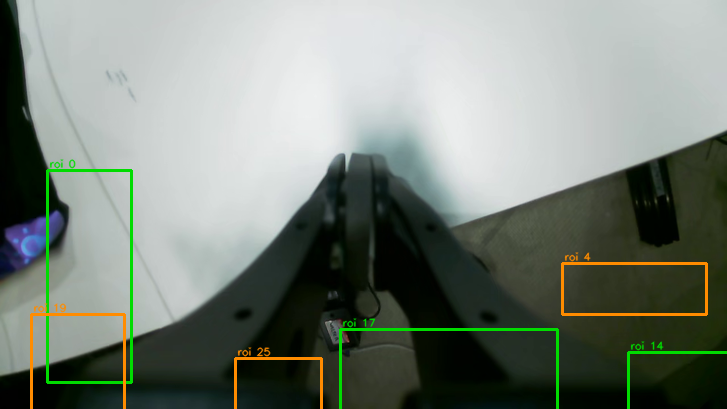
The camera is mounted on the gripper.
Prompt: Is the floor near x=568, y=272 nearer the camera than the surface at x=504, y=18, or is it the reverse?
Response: surface at x=504, y=18

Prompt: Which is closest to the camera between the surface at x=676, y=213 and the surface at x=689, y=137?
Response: surface at x=689, y=137

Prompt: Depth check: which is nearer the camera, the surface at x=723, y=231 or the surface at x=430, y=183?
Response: surface at x=430, y=183

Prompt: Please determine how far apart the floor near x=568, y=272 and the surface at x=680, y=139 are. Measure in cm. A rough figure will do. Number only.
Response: 90

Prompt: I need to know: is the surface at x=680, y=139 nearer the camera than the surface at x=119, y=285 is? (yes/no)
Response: yes

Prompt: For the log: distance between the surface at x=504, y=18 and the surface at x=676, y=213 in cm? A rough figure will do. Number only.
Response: 106

